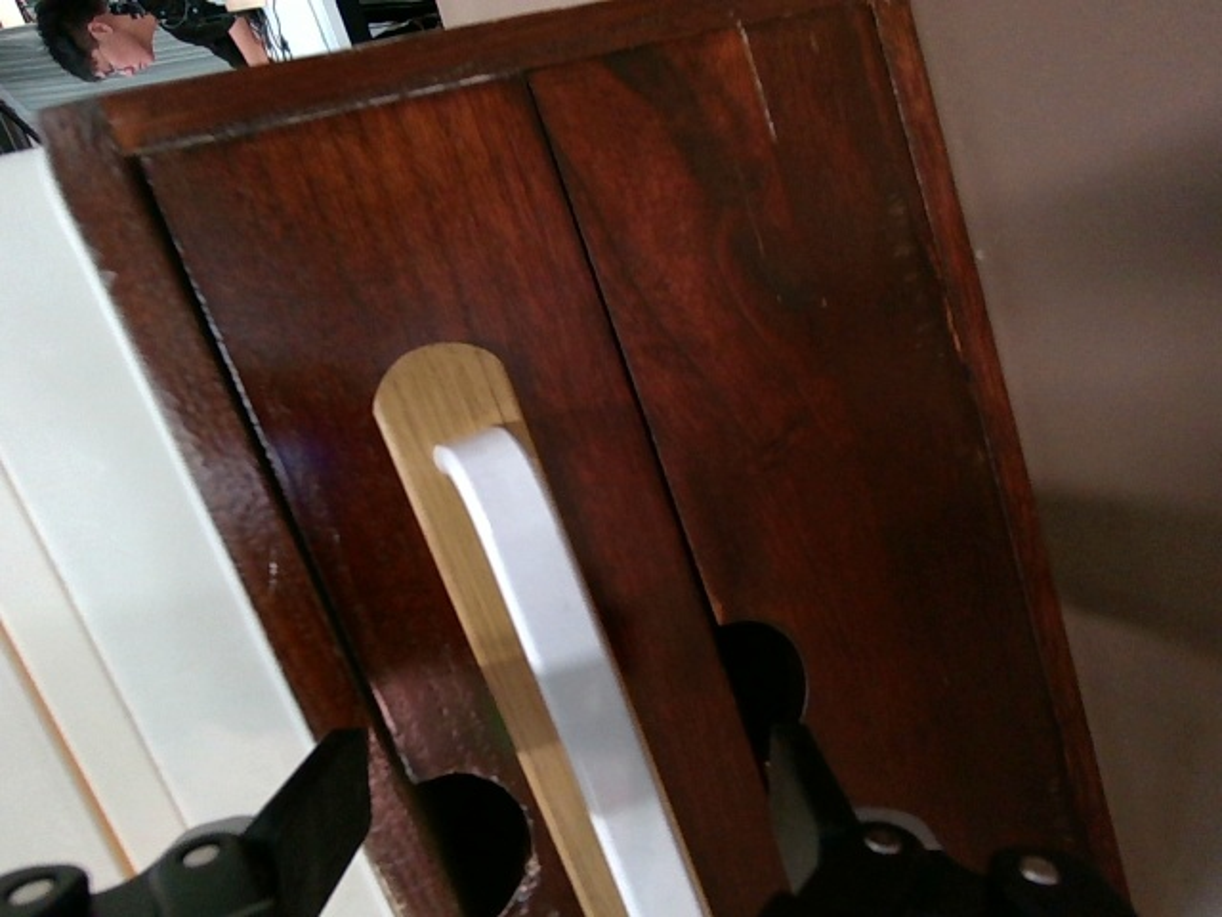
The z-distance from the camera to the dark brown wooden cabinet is 18.0 centimeters.
